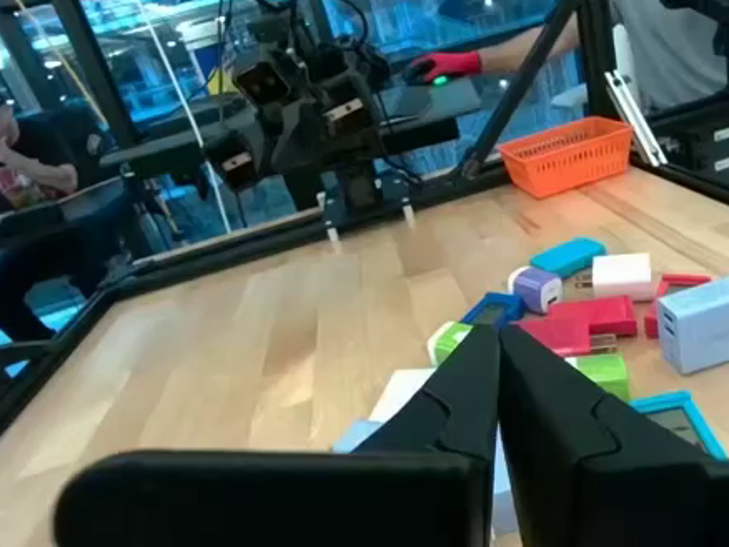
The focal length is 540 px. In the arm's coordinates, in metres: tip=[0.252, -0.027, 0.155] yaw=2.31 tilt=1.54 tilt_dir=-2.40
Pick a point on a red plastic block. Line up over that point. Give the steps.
Red plastic block: at (606, 313)
Spot straight below the gripper: below the picture
Error right in the picture ≈ 0.077 m
Error up in the picture ≈ 0.256 m
Picture right, in the arm's axes = (cos(yaw), sin(yaw)) = (cos(2.31), sin(2.31)) = (-0.674, 0.739)
Picture up, in the arm's axes = (-sin(yaw), cos(yaw)) = (-0.739, -0.674)
Move = error right × picture right + error up × picture up = 0.077 × (-0.674, 0.739) + 0.256 × (-0.739, -0.674) = (-0.241, -0.116) m
New position = tip + move = (0.252, -0.027) + (-0.241, -0.116) = (0.011, -0.143) m
Distance to move = √((-0.241)² + (-0.116)²) = 0.267 m
Already lined up (within 0.02 m)? 0.267 ≥ 0.02, so no
